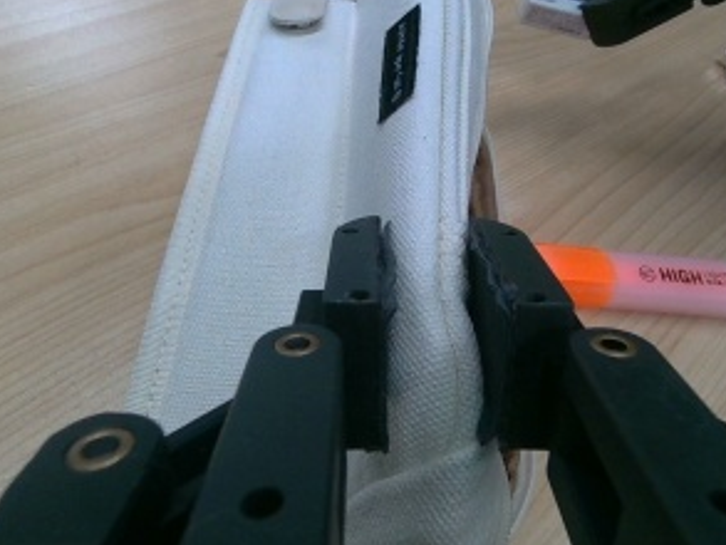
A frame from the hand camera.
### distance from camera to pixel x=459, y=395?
9 centimetres

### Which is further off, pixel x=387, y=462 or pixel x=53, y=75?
Pixel x=53, y=75

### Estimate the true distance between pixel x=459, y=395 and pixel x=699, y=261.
18 centimetres

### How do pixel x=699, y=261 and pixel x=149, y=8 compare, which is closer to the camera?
Pixel x=699, y=261

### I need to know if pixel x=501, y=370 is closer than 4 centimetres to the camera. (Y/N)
N

